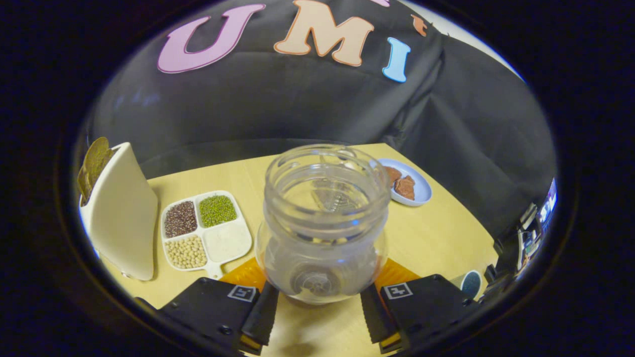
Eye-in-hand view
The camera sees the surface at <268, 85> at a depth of 37.4 cm.
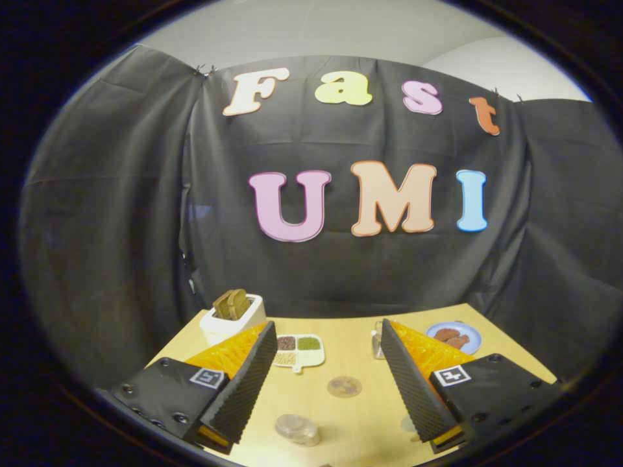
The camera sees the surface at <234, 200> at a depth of 75.9 cm.
